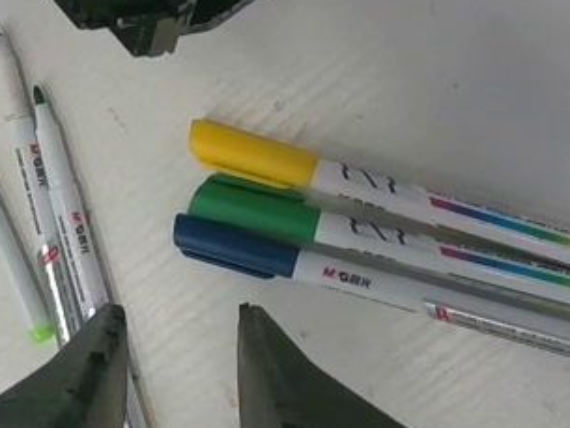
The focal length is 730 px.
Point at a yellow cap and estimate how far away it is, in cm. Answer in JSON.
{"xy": [247, 156], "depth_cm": 23.1}
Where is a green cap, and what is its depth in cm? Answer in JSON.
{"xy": [251, 206], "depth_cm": 23.3}
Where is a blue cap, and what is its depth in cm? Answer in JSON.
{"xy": [206, 240], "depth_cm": 23.8}
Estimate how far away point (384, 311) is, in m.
0.24
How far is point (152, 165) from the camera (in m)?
0.25
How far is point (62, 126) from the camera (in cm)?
25.4
